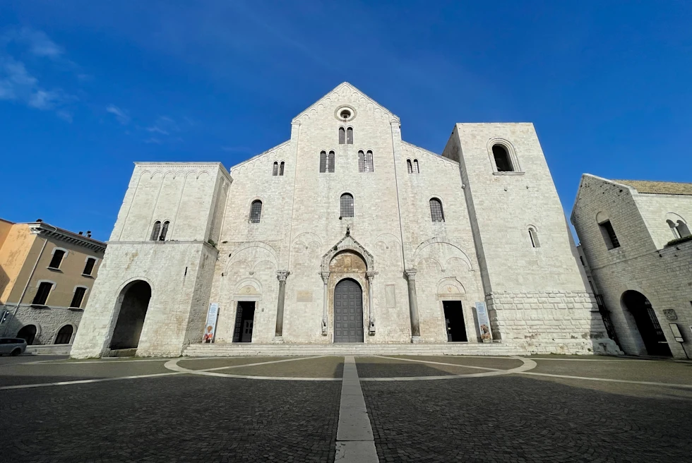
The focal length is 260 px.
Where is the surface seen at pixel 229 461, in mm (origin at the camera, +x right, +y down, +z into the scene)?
(-1127, 2238, 2527)

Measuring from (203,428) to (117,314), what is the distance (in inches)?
580

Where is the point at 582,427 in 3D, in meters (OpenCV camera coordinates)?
(3.15, 2.60, 3.46)

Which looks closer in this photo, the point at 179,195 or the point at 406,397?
the point at 406,397

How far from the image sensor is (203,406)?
171 inches

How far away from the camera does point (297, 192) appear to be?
18062 millimetres

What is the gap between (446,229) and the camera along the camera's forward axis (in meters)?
16.8

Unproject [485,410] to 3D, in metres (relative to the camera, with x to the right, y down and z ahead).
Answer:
(2.21, 2.83, 4.12)

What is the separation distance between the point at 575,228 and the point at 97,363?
26.4 metres

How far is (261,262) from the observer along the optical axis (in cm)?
1633

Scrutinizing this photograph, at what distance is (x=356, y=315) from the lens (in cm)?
1554

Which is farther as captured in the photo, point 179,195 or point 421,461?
point 179,195

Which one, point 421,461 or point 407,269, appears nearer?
point 421,461

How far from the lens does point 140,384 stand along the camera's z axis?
6.23 m

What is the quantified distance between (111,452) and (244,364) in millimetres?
7400

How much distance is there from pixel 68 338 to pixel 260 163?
21.4 m

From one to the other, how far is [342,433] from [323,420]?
2.00 ft

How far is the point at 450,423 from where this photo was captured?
355 cm

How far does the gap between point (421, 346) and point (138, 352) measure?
1395cm

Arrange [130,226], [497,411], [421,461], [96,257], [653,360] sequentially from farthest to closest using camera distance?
1. [96,257]
2. [130,226]
3. [653,360]
4. [497,411]
5. [421,461]

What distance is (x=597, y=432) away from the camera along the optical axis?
3285 millimetres

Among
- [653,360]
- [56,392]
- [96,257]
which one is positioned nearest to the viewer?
[56,392]

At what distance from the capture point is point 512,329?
1362 centimetres
